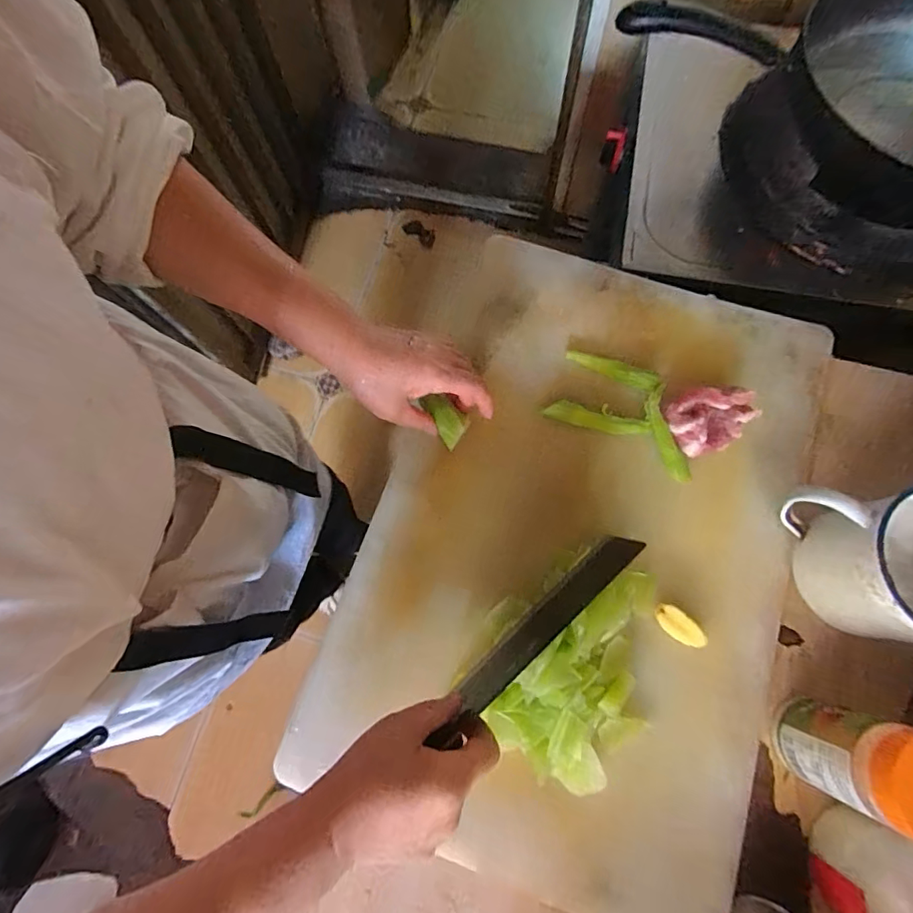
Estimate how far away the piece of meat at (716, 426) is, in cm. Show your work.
Endpoints: (661, 412), (760, 412)
Real span ≈ 9.2 cm
Span in the image = 760 - 661 = 99 px
Focal length ≈ 480 px
Depth = focal length · real span / span in the image = 480 · 9.2 / 99 = 44.6 cm
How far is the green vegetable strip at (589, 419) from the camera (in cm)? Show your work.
Endpoints: (545, 407), (648, 432)
Real span ≈ 10.3 cm
Span in the image = √((648 - 545)² + (432 - 407)²) = 106 px
Depth = focal length · real span / span in the image = 480 · 10.3 / 106 = 46.6 cm
